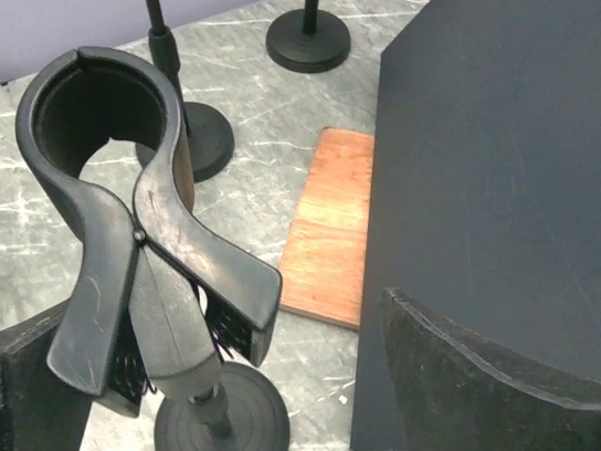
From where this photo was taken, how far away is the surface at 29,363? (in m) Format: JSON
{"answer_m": 0.094}

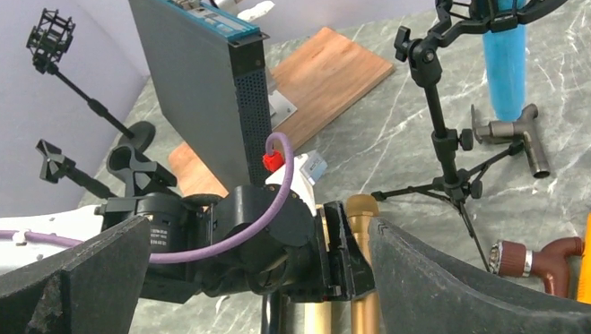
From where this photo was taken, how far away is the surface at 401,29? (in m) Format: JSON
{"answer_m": 0.318}

